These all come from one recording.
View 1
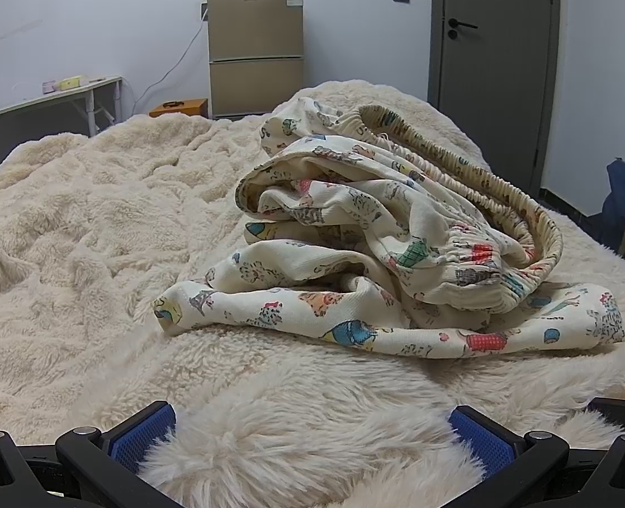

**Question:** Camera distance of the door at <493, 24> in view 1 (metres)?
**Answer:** 1.88

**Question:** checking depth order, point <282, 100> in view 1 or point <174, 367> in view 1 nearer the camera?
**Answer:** point <174, 367> in view 1

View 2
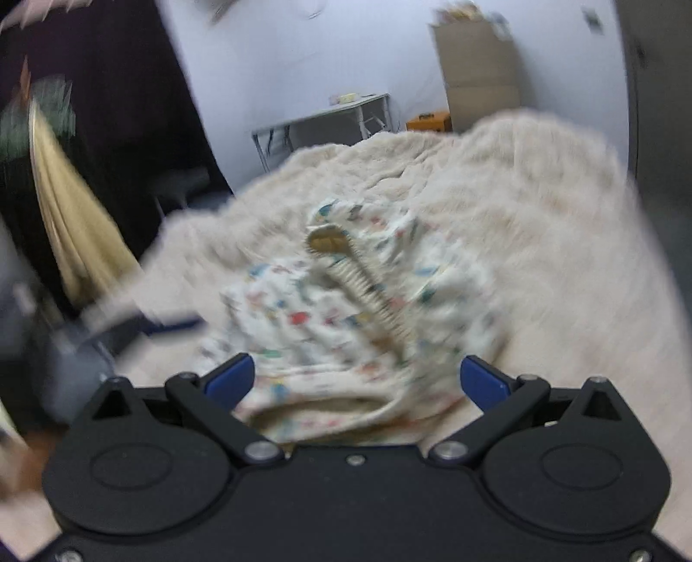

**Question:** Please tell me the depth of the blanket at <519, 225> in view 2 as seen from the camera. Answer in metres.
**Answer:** 0.40

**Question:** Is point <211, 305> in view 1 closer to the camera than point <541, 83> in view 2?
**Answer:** Yes

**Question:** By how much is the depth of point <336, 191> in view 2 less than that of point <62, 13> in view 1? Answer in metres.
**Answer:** 0.70

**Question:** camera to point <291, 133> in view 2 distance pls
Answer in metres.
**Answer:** 2.36

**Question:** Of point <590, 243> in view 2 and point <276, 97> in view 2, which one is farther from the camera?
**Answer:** point <276, 97> in view 2

